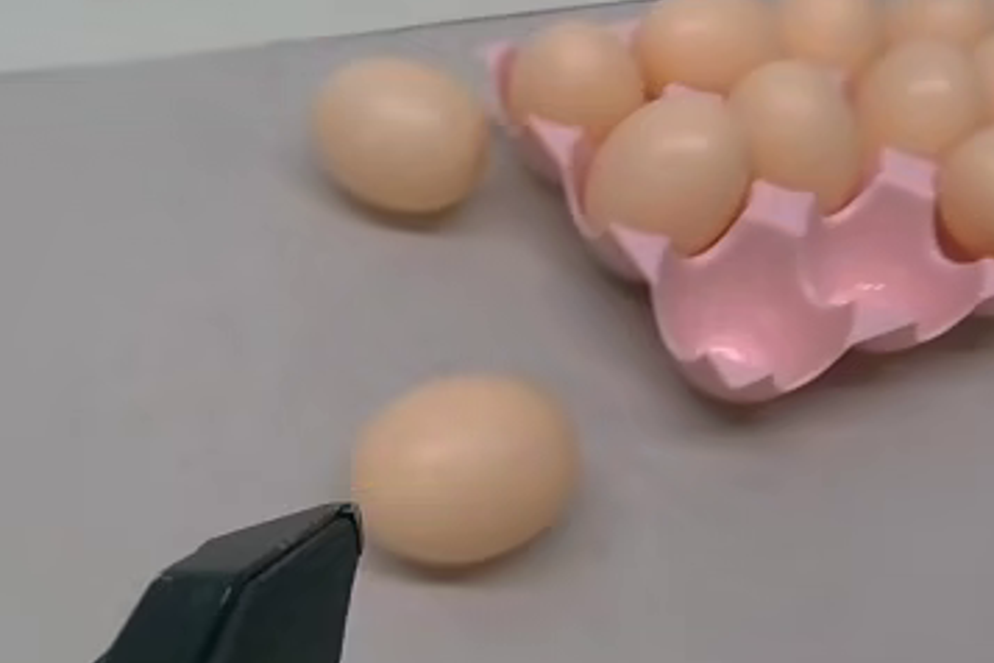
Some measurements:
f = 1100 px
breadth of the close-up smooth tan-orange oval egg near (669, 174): 3.8 centimeters
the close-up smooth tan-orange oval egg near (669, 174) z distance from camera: 26.7 centimeters
